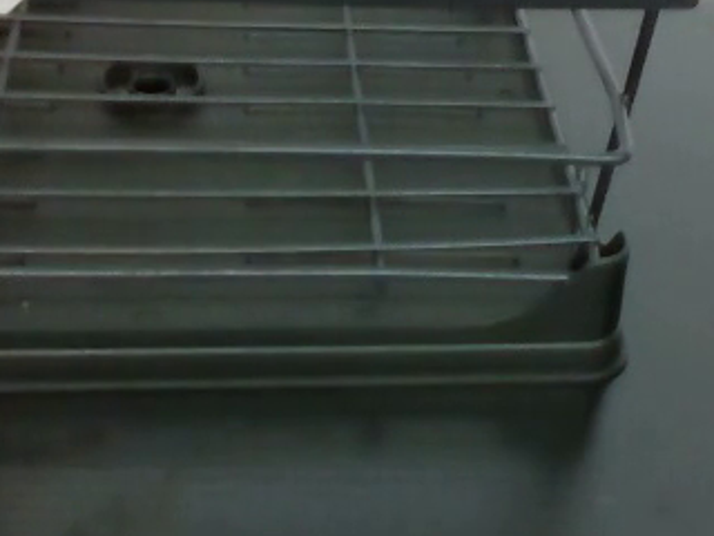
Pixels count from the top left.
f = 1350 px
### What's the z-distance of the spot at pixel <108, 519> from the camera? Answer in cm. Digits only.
35.6

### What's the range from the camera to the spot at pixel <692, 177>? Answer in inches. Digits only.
20.2

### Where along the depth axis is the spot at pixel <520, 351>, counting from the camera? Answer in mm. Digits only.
418

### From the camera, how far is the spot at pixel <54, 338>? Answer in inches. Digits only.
16.1

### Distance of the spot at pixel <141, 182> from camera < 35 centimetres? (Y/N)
N.

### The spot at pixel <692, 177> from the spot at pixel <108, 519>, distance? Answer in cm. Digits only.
26.7

